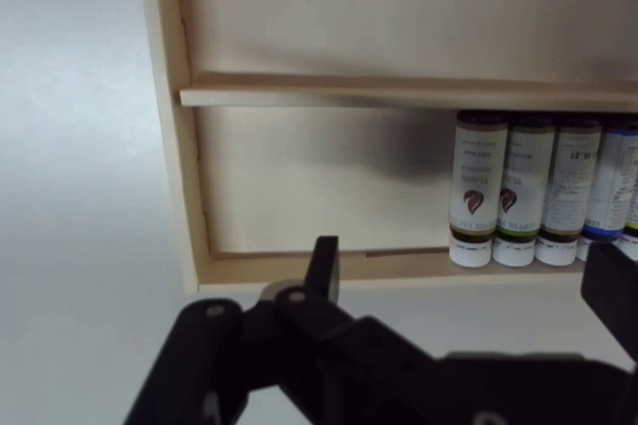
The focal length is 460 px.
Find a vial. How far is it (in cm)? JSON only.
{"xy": [482, 125], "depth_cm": 20.9}
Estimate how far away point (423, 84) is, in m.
0.218
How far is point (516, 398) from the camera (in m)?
0.085
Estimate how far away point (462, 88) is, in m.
0.222
